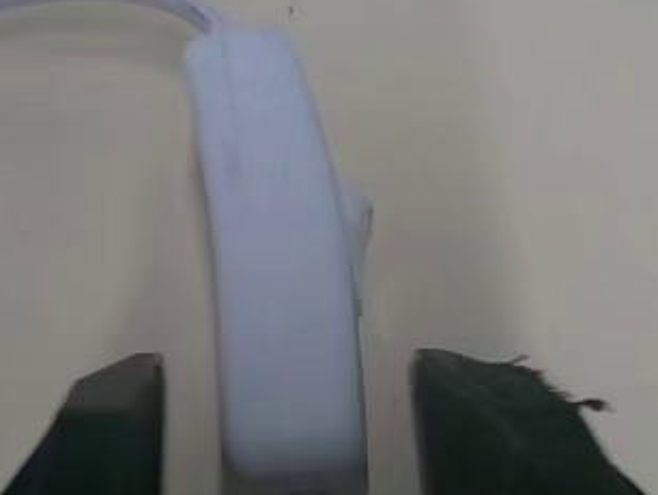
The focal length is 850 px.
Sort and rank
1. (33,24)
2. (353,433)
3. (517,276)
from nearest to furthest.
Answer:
(353,433) → (517,276) → (33,24)

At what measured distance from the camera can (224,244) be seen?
0.293 feet

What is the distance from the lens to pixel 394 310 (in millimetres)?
110

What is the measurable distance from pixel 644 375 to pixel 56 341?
7.3cm

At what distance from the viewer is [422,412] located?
0.103 metres

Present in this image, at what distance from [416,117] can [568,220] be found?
26mm

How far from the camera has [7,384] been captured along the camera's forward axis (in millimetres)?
109

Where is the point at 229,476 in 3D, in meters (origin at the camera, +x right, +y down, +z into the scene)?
(-0.012, 0.027, 0.099)

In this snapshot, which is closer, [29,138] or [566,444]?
[566,444]

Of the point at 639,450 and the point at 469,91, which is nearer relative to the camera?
the point at 639,450

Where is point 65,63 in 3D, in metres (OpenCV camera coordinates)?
(-0.042, -0.029, 0.133)

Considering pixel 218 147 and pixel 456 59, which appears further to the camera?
pixel 456 59

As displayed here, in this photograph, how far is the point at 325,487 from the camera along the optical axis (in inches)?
3.36

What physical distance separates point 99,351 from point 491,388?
0.164 feet

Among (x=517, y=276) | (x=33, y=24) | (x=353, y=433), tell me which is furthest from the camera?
(x=33, y=24)

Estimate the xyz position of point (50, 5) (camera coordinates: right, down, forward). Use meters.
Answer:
(-0.046, -0.040, 0.138)

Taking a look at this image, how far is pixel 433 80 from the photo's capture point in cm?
12.8

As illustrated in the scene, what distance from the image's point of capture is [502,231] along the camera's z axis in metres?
0.115

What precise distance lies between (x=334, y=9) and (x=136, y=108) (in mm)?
35

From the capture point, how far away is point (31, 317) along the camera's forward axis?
113 mm

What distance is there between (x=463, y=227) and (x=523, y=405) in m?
0.031

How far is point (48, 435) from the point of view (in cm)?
8.5

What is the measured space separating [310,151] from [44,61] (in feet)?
0.198
